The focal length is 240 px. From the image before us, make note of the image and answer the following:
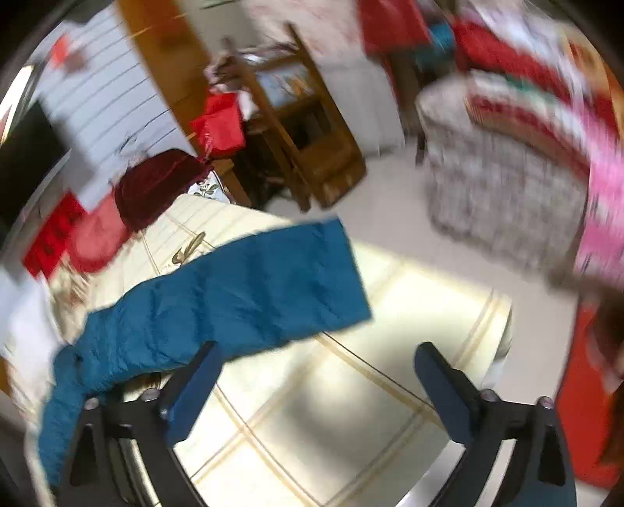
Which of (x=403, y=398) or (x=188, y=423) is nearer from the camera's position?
(x=188, y=423)

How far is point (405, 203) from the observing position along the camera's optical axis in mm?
951

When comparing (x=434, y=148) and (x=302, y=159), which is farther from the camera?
(x=302, y=159)

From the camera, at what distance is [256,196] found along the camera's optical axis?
128.4cm

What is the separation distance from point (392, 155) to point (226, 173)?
943mm

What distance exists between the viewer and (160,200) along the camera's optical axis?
0.83 m

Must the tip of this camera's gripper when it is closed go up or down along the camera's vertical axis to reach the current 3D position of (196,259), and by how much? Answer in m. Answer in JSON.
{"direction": "up", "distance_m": 0.059}

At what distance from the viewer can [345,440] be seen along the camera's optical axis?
14.7 cm

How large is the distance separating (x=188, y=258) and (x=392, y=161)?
1223mm

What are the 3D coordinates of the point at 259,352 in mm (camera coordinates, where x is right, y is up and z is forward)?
(-53, -73, 223)

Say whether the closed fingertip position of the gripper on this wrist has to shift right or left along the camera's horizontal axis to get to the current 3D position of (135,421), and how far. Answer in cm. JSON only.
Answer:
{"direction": "left", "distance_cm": 5.5}

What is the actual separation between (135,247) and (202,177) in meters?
0.41

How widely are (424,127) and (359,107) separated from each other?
2.423 feet

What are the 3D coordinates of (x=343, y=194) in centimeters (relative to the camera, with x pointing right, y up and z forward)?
(14.1, 40.3, 111.7)

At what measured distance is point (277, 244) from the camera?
0.26 metres

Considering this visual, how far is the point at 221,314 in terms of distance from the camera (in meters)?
0.21

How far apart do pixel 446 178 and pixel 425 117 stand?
0.19m

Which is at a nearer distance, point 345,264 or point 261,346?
point 261,346

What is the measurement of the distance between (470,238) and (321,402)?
770mm

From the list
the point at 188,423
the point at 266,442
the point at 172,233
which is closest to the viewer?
the point at 188,423

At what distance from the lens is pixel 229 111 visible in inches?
31.64

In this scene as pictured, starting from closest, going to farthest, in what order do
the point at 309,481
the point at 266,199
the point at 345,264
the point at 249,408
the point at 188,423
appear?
the point at 188,423, the point at 309,481, the point at 249,408, the point at 345,264, the point at 266,199

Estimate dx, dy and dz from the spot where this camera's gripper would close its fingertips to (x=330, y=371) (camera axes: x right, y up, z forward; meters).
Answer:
(0.012, -0.041, 0.058)

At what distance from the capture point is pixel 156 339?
198 mm

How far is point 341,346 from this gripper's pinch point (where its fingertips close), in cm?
7.6

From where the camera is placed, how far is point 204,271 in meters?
0.25

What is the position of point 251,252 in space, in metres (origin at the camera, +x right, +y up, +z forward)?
(-0.069, 0.027, 0.258)
